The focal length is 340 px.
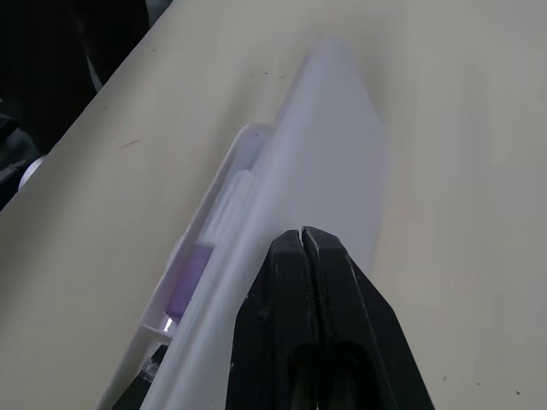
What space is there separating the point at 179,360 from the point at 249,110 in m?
0.19

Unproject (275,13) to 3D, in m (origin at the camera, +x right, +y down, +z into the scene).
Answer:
(0.007, -0.171, 0.296)

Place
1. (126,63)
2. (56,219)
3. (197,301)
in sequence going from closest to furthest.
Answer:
(197,301)
(56,219)
(126,63)

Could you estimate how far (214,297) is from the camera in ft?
0.28

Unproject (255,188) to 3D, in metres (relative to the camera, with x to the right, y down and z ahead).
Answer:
(-0.004, -0.005, 0.103)

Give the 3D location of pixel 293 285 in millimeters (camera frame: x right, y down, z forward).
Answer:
(5, 16, 67)

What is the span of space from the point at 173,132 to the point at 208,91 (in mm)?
45

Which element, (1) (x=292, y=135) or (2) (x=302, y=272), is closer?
(2) (x=302, y=272)

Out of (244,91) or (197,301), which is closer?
(197,301)

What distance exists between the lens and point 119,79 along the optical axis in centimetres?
25.0

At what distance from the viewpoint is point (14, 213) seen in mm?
198

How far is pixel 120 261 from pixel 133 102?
0.12m

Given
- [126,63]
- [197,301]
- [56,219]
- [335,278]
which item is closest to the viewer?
[335,278]

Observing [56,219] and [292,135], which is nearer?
[292,135]

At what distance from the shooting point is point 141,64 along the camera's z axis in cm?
25.8

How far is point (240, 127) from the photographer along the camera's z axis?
0.23 meters

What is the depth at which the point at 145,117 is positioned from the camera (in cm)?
23.3

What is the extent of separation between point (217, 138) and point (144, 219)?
72mm

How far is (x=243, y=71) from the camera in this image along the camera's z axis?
25.9 cm

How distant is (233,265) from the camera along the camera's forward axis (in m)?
0.09

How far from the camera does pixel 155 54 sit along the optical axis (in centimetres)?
26.4

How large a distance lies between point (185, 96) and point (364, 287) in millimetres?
215

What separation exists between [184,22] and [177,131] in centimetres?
12.0
